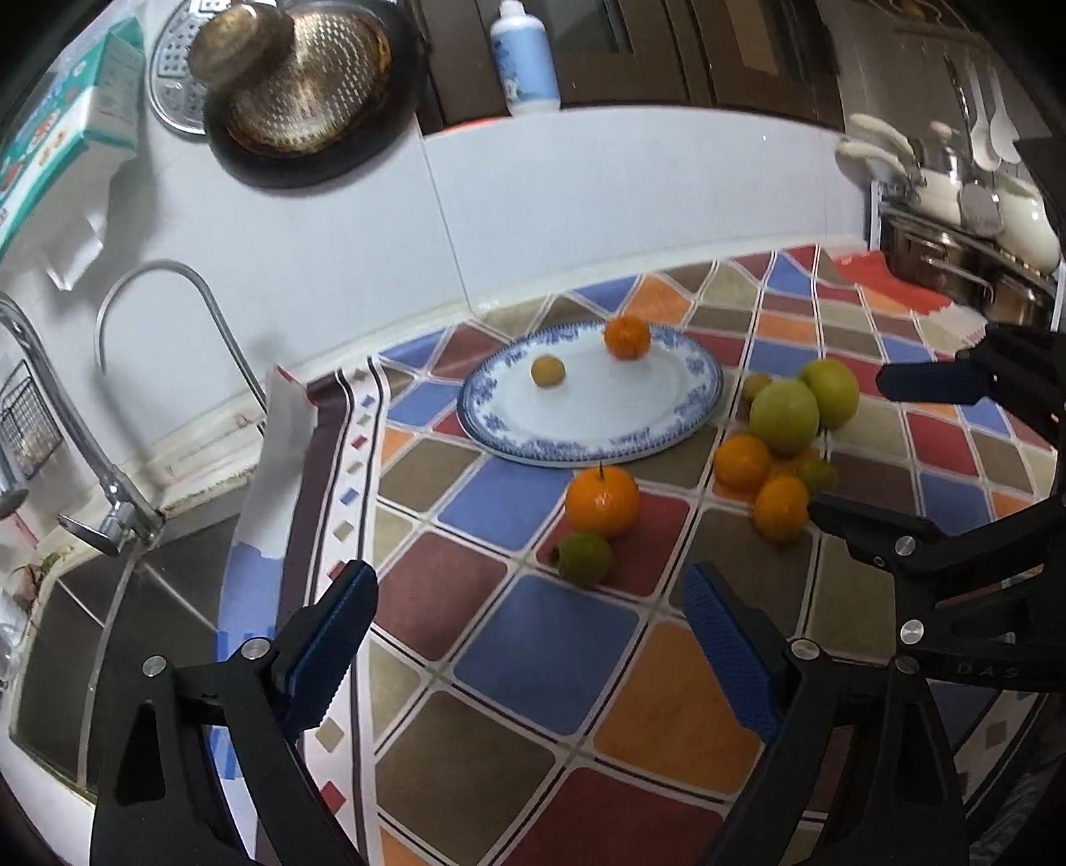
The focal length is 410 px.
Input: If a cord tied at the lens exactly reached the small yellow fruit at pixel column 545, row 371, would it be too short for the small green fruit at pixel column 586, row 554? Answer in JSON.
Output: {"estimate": "no"}
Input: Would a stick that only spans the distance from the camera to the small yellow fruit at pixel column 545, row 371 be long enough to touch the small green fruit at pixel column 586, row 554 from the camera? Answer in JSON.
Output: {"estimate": "yes"}
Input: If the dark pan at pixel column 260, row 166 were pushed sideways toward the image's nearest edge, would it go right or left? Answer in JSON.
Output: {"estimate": "left"}
